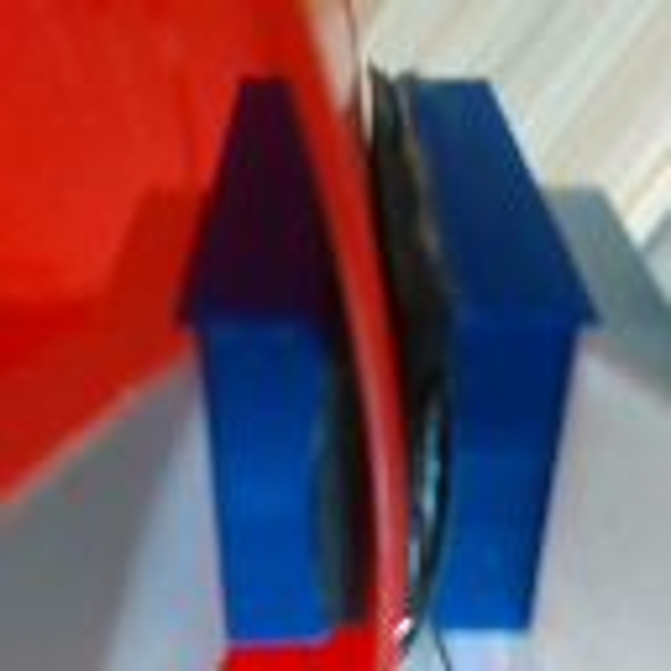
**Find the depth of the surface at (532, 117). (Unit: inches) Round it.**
It's about 19 in away.

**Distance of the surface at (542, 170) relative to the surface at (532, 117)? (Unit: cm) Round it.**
My estimate is 4 cm.

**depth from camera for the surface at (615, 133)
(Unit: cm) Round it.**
It's roughly 52 cm from the lens.

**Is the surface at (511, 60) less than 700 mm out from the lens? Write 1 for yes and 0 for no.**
1

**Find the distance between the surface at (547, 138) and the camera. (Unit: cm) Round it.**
Close to 49 cm.

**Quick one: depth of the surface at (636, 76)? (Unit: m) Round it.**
Approximately 0.50 m.

